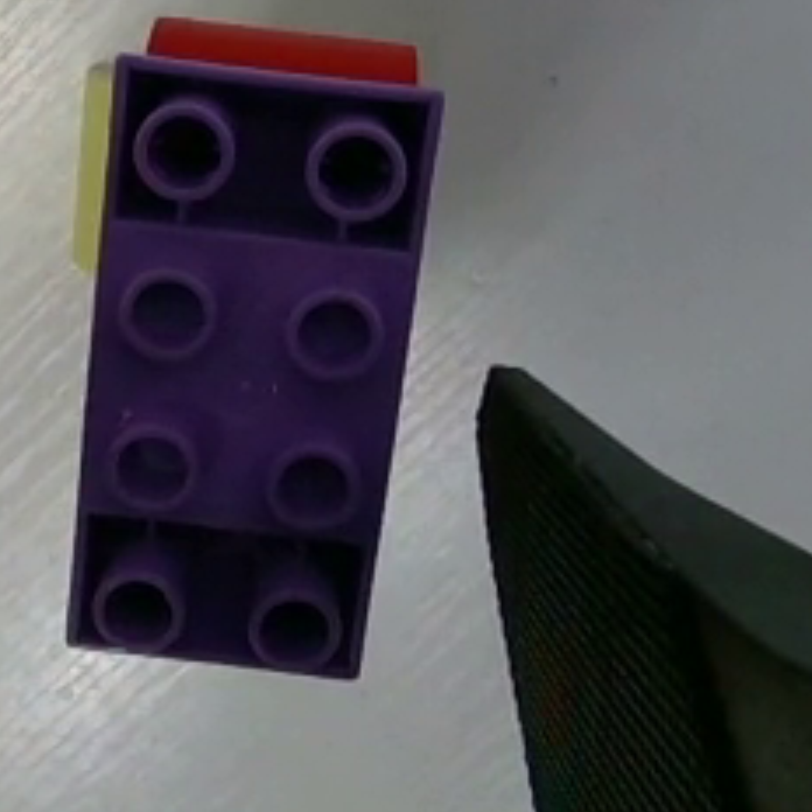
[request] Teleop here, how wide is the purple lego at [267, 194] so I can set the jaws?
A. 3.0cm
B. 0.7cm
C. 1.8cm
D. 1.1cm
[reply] A. 3.0cm
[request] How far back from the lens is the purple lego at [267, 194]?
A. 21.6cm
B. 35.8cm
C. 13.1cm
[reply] C. 13.1cm
